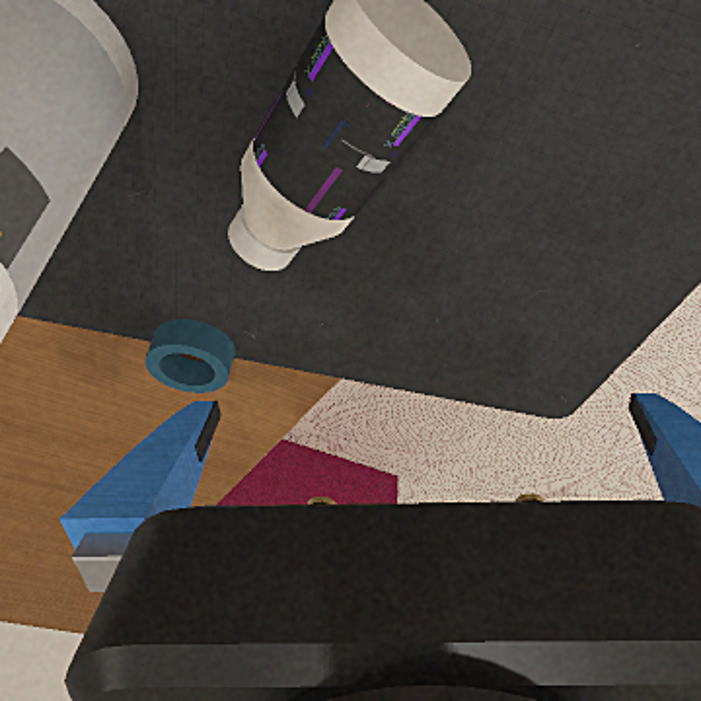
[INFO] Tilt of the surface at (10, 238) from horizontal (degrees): 90
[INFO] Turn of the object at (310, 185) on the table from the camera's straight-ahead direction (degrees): 28
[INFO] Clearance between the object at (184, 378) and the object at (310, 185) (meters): 0.098
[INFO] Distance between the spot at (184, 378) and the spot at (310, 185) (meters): 0.199
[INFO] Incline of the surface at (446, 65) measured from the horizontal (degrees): 90
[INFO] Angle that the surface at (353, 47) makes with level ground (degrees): 39
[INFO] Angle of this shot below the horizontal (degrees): 38
